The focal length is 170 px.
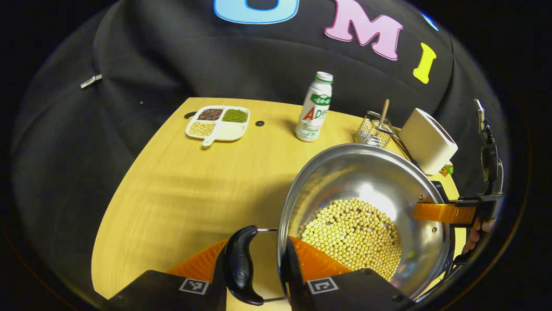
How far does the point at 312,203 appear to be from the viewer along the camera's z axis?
0.206 m

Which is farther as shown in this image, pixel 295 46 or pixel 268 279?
pixel 295 46

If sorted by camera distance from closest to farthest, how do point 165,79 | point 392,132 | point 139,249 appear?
point 139,249
point 392,132
point 165,79

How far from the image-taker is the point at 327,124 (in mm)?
516

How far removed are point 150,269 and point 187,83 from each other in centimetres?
64.3

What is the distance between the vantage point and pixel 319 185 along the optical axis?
0.210 metres

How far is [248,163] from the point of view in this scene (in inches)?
13.68

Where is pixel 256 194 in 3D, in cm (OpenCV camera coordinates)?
(-3.5, 8.1, 29.5)

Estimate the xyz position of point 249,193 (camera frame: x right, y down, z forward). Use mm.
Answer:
(-48, 79, 294)

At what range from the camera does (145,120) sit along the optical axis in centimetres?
55.7

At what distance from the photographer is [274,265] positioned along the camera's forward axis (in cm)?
19.6

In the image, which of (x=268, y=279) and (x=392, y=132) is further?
(x=392, y=132)

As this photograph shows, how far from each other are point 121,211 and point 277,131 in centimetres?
43.4

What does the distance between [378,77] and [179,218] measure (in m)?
0.885

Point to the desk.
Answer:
(185, 182)

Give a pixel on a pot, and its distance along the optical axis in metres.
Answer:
(366, 219), 0.217 metres

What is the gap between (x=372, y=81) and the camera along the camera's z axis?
23.23 inches

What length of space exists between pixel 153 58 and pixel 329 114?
0.694 m

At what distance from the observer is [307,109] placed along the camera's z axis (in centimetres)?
37.0
